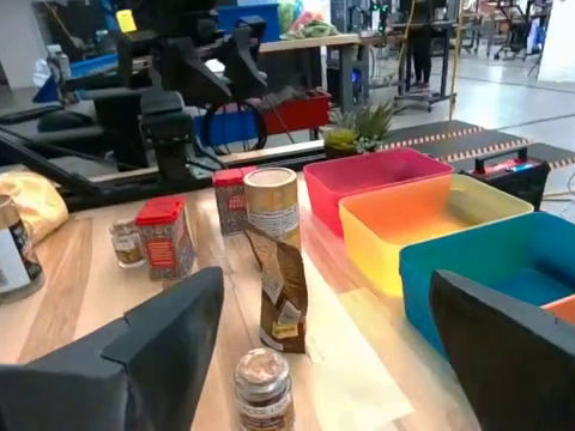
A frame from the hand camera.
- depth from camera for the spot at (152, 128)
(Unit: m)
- Around 0.65 m
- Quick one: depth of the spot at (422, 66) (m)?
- Around 5.19 m
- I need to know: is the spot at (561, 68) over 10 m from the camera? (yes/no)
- No
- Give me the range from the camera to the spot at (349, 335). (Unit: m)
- Around 0.36 m
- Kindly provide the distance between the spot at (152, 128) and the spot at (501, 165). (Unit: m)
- Around 2.30 m
